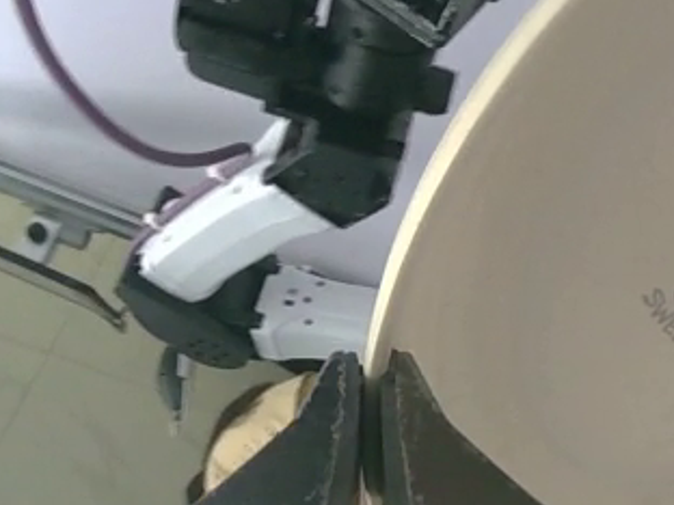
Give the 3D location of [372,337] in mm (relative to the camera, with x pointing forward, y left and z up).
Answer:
(135, -6, -14)

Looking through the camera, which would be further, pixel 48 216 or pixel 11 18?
pixel 48 216

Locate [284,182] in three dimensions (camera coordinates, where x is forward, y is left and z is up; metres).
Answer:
(0.464, 0.028, 0.038)

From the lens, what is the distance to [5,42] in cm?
89.3

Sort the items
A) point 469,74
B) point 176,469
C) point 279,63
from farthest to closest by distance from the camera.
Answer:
1. point 176,469
2. point 469,74
3. point 279,63

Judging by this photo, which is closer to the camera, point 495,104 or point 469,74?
point 495,104

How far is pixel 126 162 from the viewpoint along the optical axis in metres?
0.963

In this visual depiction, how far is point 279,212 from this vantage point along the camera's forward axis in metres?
0.494

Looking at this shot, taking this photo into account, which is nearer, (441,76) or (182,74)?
(441,76)

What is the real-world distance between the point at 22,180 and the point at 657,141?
922 millimetres

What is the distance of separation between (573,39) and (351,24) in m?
0.253

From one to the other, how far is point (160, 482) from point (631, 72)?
10.157 feet

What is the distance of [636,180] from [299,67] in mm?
264

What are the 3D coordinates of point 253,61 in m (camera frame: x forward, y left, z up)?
(0.400, 0.039, 0.090)

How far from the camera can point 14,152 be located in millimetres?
978

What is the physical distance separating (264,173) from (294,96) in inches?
2.77

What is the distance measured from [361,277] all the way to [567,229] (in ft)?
2.765

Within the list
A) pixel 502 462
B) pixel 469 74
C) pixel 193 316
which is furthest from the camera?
pixel 469 74

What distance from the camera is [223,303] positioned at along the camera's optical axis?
627mm

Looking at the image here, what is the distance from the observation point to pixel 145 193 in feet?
3.237

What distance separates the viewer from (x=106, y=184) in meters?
0.987

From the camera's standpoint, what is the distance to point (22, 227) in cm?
100.1

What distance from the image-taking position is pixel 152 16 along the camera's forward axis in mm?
846
